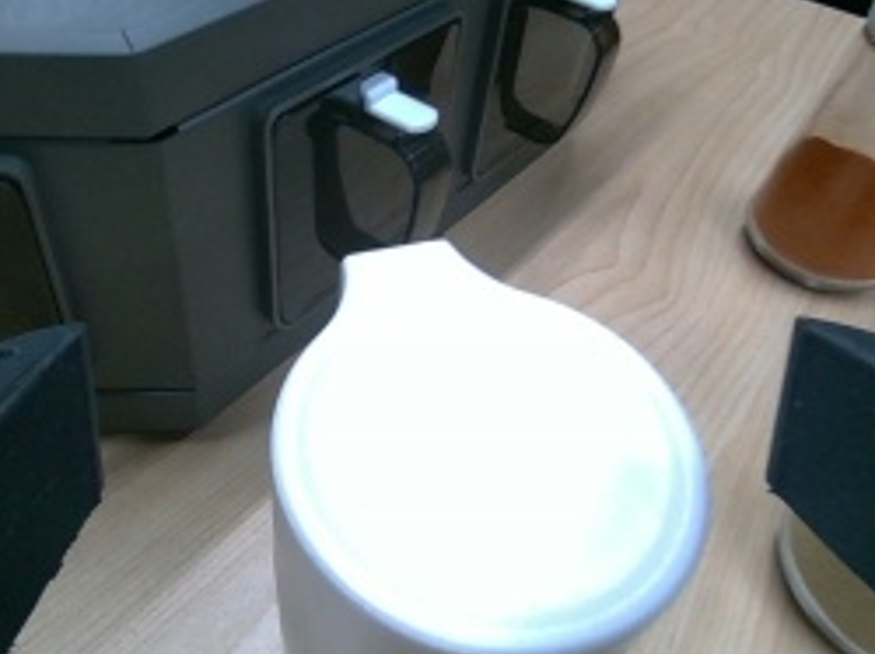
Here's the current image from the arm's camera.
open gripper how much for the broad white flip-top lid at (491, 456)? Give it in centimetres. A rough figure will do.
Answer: about 7 centimetres
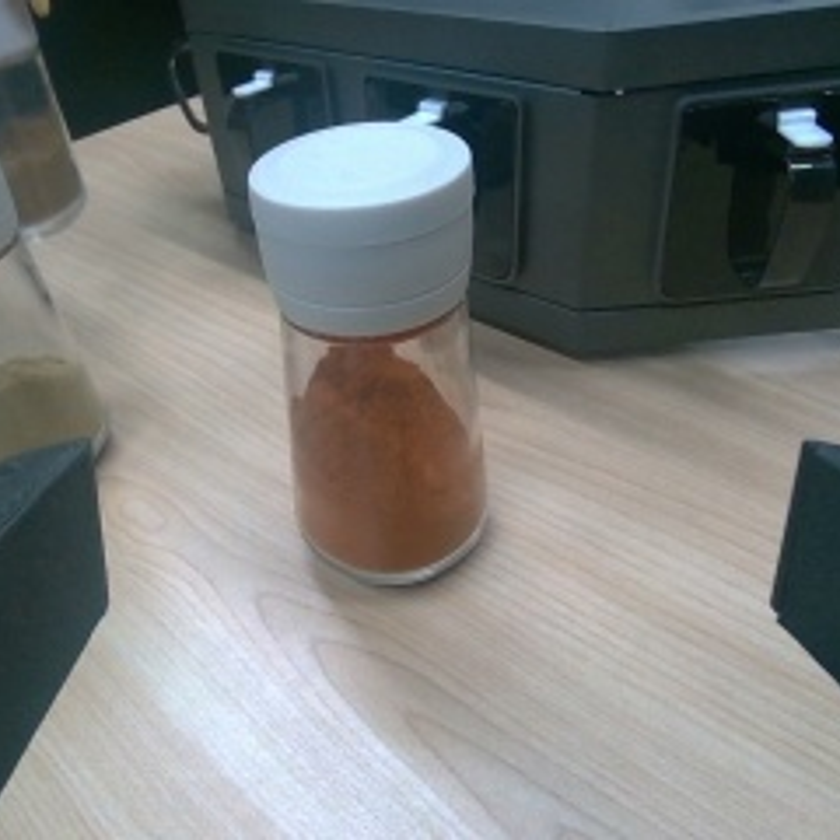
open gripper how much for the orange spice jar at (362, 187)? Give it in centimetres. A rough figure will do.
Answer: about 5 centimetres
